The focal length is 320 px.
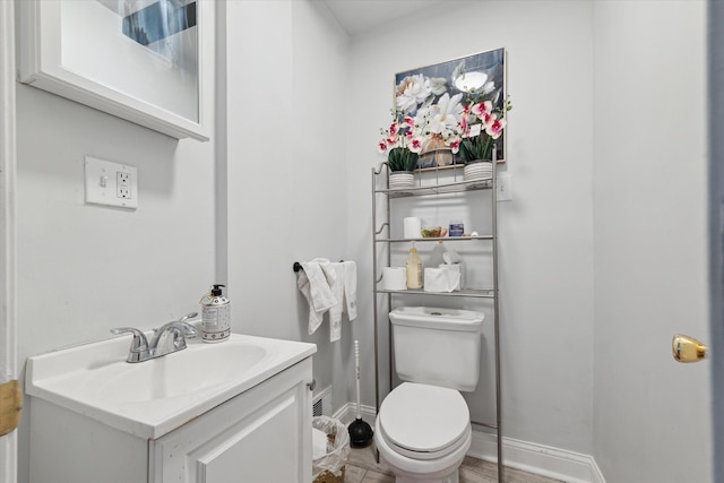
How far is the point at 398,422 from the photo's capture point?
4.20 ft

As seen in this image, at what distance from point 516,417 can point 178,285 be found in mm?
1688

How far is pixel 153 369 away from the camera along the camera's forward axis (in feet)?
2.88

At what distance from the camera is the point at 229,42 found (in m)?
1.21

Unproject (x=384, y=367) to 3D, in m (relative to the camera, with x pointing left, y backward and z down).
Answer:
(-0.13, -1.92, 0.74)

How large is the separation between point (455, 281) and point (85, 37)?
1567 millimetres

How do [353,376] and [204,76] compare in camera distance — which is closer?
[204,76]

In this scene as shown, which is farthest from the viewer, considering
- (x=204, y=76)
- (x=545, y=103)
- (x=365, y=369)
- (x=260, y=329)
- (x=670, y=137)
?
(x=365, y=369)

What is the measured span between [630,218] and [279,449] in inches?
51.3

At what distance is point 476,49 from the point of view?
1750mm

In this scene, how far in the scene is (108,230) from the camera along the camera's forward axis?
89 cm

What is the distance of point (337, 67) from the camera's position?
1967mm

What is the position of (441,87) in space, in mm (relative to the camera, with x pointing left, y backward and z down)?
(-442, -1802, -853)

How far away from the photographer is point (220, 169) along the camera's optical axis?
3.99 ft

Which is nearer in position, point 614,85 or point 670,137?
point 670,137

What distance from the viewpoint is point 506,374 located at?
1.67 m

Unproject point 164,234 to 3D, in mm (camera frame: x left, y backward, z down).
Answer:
(632, -1040, -22)

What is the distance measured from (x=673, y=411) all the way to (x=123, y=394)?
137 centimetres

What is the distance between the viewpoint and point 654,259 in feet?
3.03

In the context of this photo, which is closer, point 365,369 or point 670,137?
point 670,137

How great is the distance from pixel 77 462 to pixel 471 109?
184cm

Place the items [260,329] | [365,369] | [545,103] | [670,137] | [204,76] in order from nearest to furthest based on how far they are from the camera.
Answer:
[670,137], [204,76], [260,329], [545,103], [365,369]

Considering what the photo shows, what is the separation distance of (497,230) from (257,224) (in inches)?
45.3
